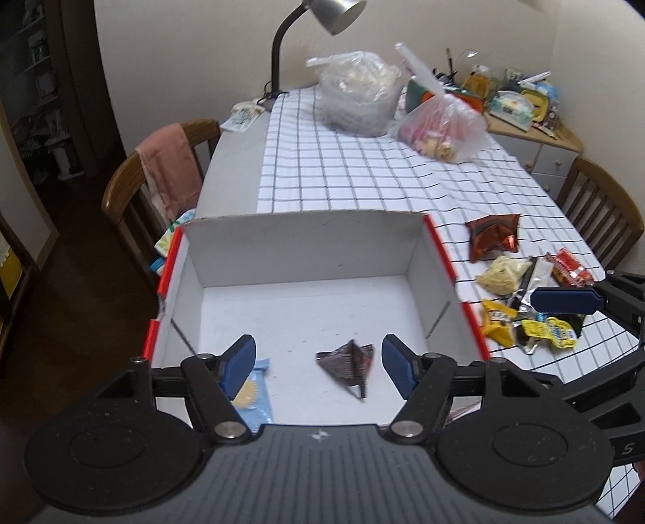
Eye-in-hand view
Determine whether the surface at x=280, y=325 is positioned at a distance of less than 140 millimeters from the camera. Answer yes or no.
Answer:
No
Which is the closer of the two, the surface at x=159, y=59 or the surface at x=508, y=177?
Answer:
It looks like the surface at x=508, y=177 is nearer.
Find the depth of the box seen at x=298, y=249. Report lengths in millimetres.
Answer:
I'd estimate 346 millimeters.
